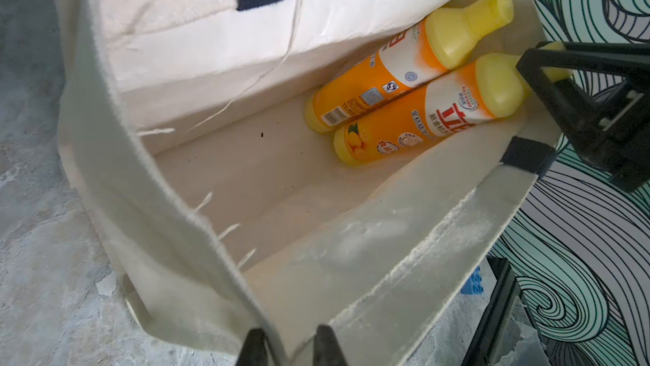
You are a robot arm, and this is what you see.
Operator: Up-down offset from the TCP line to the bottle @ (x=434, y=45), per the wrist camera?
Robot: Up 4.6 cm.
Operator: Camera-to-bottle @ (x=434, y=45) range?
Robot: 27.4 cm.
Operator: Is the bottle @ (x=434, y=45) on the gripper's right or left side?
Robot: Right.
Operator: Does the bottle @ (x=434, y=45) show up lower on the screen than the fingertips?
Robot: No.
